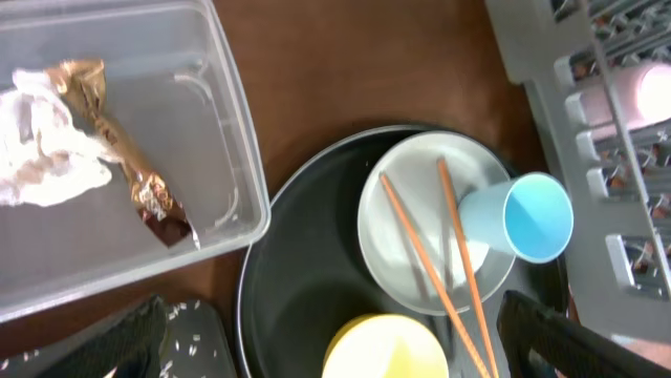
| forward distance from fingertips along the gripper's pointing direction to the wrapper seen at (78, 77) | 0.206 m |
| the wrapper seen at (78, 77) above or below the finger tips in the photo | Above |
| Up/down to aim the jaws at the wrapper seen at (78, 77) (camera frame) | Up |
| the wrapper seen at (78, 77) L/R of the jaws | Left |
